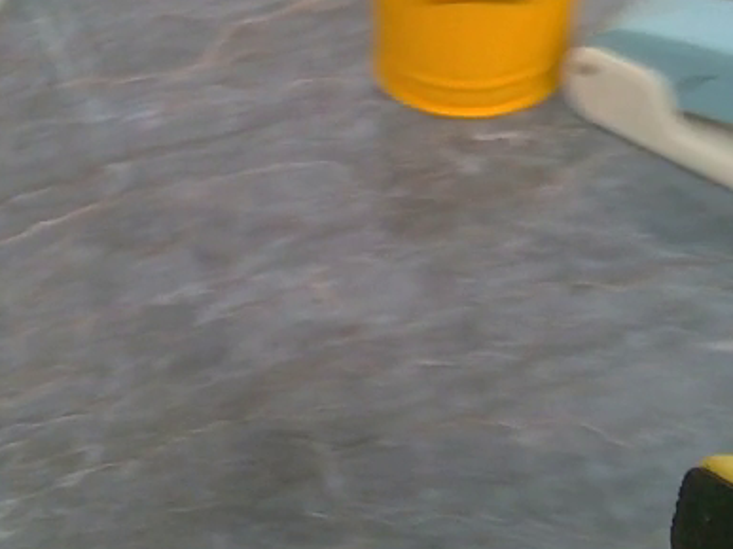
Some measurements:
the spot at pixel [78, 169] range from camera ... 330 mm
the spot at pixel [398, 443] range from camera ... 244 mm
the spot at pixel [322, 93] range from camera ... 347 mm
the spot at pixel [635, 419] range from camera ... 244 mm
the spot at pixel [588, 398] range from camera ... 249 mm
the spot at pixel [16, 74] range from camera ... 377 mm
